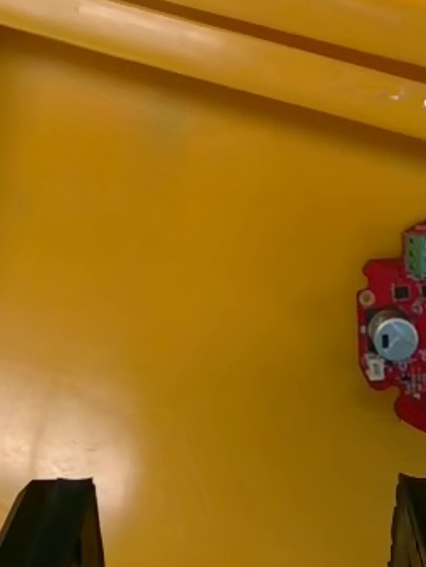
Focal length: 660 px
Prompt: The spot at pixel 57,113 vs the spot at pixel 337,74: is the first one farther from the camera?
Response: Yes.

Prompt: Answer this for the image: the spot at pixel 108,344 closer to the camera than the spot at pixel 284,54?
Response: No.

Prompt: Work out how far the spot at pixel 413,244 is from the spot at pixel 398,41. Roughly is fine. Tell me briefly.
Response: Estimated: 4 inches.

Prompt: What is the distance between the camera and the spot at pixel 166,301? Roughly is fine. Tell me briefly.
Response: Roughly 11 inches from the viewpoint.

